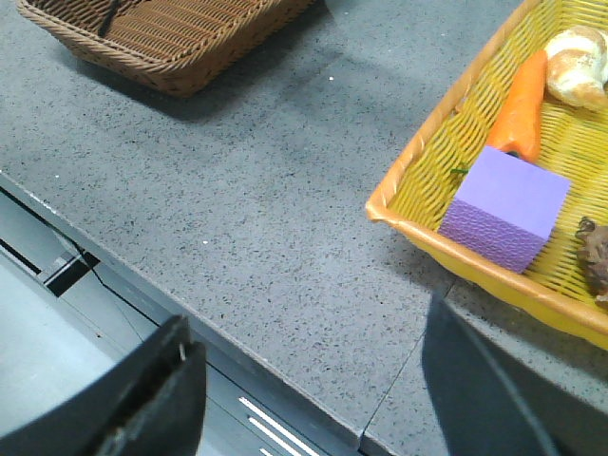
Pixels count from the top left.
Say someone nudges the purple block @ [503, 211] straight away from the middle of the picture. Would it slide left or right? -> right
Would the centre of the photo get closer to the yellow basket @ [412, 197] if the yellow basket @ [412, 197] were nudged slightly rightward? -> no
